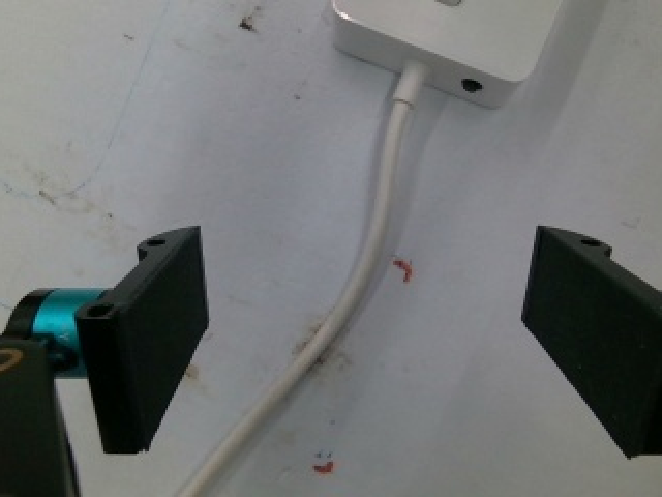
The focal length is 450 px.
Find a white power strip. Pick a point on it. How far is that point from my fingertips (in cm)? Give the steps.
Where the fingertips would meet: at (365, 278), depth ≈ 11.4 cm
White power strip: at (476, 38), depth ≈ 17.6 cm
Ahead = object depth − fingertip depth = 17.6 − 11.4 = 6.2 cm
Right of the fingertips ≈ 4.9 cm
Down from the fingertips ≈ -9.0 cm
Total distance = √(ahead² + right² + down²) = √(6.2² + 4.9² + (-9.0)²) = 12.0 cm
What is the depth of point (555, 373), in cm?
19.7
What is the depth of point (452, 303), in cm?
20.1
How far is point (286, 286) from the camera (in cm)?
20.6
